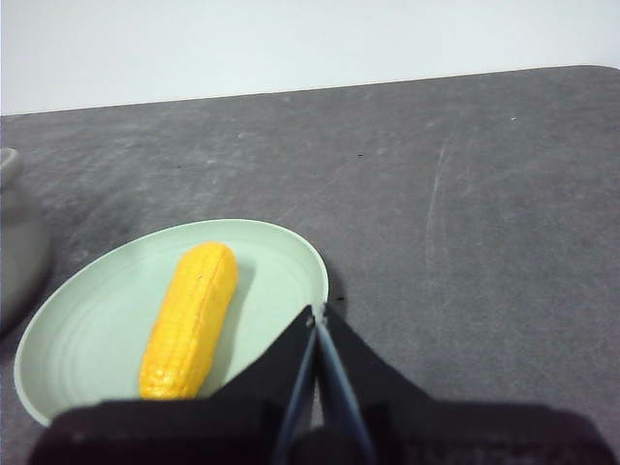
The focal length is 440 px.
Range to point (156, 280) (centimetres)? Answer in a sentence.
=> Along the camera's viewing axis, point (156, 280) is 35.1 cm out.
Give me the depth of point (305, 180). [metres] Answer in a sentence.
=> Looking through the camera, point (305, 180) is about 0.478 m away.
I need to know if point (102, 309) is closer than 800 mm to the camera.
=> yes
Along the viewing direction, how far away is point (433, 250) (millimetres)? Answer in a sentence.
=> The camera is separated from point (433, 250) by 347 mm.
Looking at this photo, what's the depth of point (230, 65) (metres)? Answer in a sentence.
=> The camera is separated from point (230, 65) by 0.766 m.
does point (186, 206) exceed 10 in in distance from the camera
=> yes
